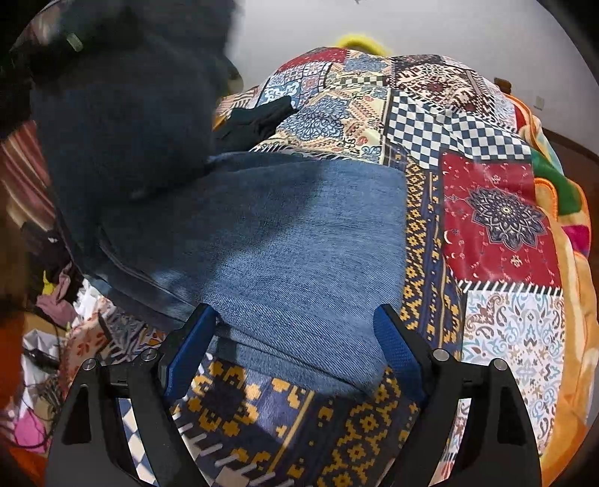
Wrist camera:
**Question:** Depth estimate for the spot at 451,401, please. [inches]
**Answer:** 1.8

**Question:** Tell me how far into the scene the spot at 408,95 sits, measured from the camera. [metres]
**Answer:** 0.288

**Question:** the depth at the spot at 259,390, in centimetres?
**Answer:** 10.4

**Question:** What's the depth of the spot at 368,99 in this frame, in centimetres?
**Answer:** 30.4

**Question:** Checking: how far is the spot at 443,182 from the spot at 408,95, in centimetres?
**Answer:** 17.5

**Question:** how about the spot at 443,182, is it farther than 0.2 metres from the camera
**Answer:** Yes.

